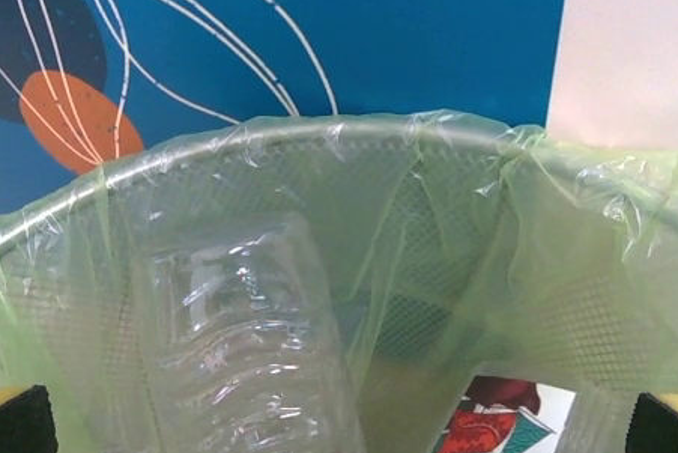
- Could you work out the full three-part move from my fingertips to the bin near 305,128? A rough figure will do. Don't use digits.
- Left by eleven millimetres; up by nine millimetres; forward by one hundred eighteen millimetres
